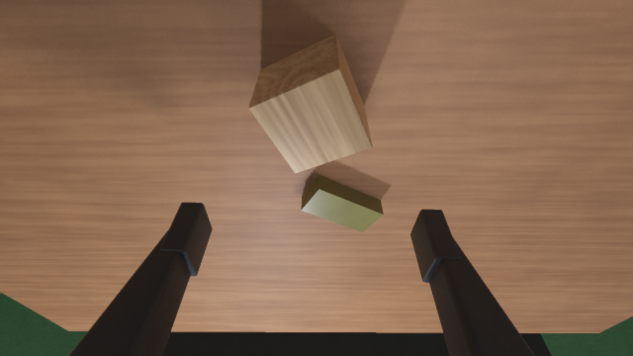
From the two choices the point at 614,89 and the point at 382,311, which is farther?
the point at 382,311

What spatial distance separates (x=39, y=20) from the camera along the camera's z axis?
132 mm

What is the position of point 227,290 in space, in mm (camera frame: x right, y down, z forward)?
(-98, 124, 325)

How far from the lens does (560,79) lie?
15.1 cm

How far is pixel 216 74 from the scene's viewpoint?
150 mm

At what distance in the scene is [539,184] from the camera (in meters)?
0.205

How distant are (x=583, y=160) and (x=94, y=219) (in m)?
0.355

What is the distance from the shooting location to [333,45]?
4.99 inches

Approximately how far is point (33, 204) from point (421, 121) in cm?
28.6

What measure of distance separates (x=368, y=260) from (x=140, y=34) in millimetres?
241

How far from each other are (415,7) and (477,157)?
104 millimetres

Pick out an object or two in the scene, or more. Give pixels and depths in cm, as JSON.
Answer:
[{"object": "block", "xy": [312, 107], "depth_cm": 12.1}]

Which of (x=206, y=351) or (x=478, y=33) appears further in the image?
(x=206, y=351)

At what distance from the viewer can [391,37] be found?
13.6cm

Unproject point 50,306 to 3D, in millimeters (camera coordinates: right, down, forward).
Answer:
(-324, 156, 358)

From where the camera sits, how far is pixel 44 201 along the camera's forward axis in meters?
0.220

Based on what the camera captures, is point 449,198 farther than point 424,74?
Yes

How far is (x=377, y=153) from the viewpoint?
0.610 ft
